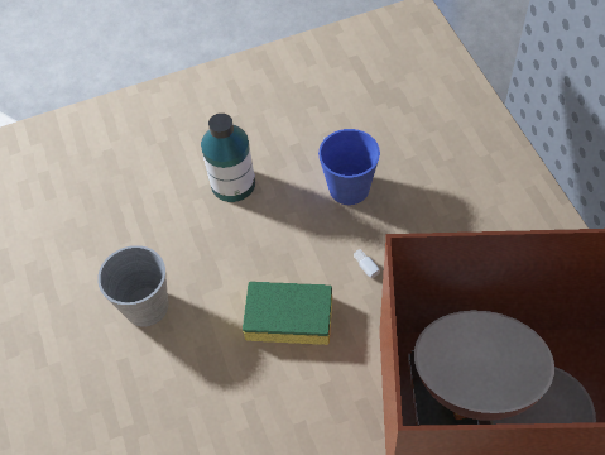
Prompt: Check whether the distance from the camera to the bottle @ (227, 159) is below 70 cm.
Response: no

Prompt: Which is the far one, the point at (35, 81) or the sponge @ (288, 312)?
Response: the point at (35, 81)

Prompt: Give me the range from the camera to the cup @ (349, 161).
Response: 110.6 cm

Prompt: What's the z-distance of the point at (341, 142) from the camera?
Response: 107.9 cm

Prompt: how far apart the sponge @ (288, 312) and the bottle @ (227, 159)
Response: 20.8 cm

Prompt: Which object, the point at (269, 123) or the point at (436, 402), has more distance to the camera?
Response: the point at (269, 123)

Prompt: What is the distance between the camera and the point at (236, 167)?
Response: 105.0 cm

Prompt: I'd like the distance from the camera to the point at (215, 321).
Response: 101.2 cm

